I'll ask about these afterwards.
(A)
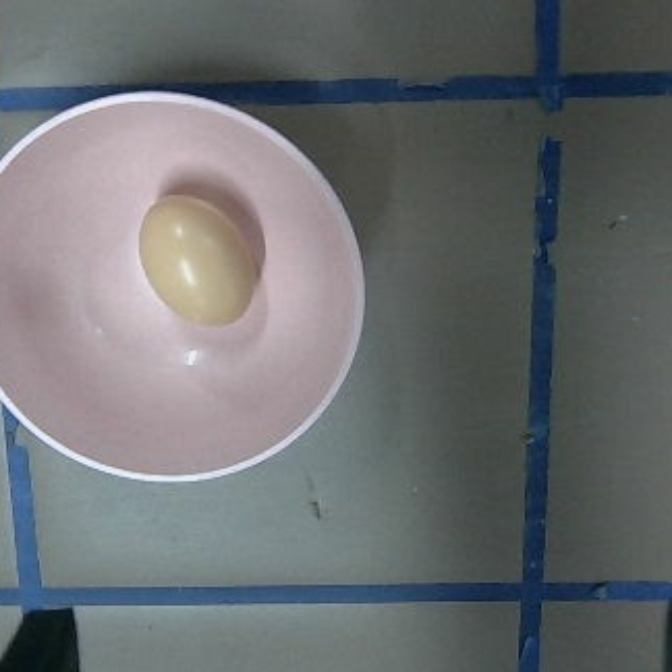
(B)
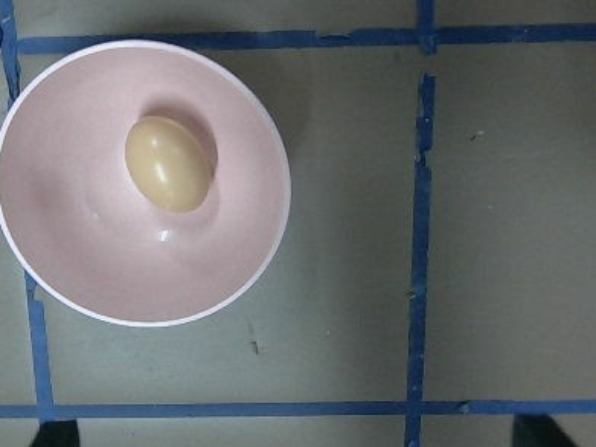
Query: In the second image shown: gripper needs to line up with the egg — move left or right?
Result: left
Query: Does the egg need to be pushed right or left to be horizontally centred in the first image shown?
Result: right
